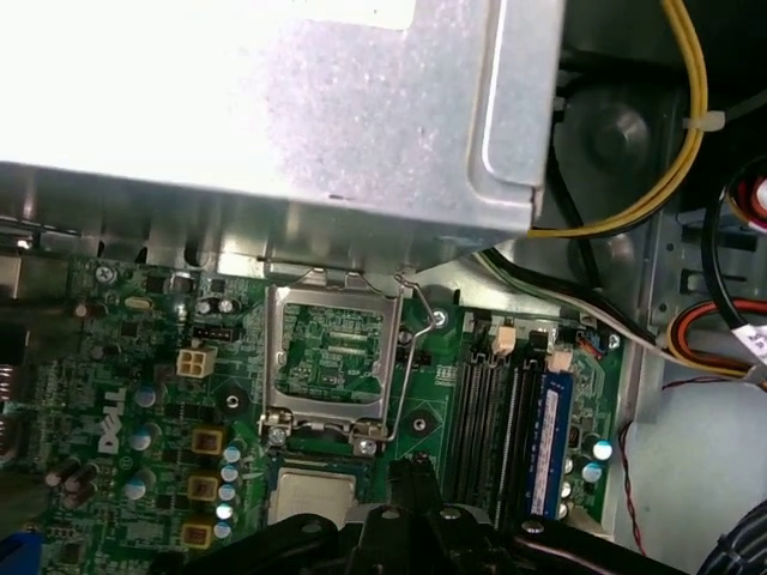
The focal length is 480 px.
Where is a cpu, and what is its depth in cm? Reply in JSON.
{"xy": [313, 497], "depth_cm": 18.5}
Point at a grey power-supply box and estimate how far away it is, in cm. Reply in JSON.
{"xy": [301, 107], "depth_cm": 4.9}
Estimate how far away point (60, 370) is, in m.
0.19
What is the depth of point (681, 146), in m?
0.20
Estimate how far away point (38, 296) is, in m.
0.17
